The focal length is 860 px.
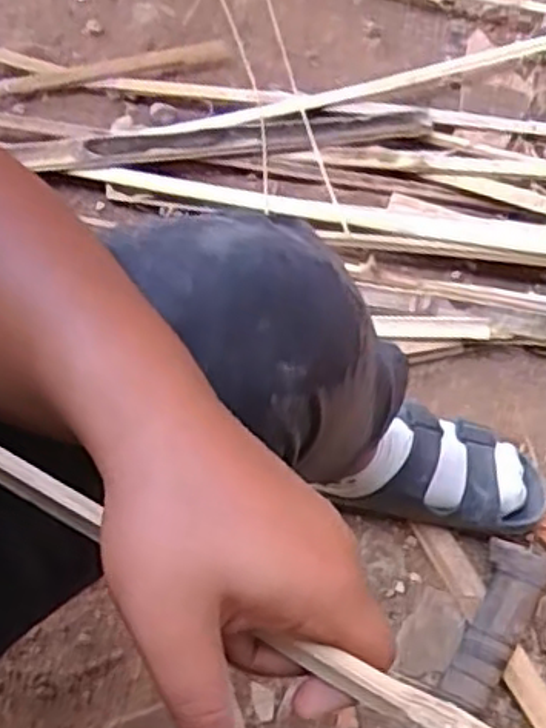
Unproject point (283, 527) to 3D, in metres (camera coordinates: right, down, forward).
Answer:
(0.004, 0.056, 0.292)

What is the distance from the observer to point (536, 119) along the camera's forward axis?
3.622 ft

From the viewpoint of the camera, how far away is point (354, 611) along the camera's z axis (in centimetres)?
29.5

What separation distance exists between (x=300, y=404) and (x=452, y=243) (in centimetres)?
60.9

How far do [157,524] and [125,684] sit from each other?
51.7 centimetres

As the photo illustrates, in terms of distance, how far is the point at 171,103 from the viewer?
1.087m

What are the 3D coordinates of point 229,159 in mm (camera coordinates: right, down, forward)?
(-47, -223, 1034)

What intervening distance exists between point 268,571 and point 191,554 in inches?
1.05

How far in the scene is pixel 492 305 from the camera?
0.939 m

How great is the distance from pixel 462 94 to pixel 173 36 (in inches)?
14.22

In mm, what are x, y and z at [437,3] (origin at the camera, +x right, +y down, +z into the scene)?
(214, -452, 1205)

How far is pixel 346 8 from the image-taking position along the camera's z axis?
1.215 meters

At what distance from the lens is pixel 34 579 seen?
0.480 metres

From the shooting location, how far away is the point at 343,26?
1191mm

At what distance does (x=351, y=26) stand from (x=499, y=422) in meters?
0.576

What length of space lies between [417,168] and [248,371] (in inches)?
27.33

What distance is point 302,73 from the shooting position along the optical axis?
1158mm

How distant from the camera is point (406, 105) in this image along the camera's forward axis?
1095 millimetres
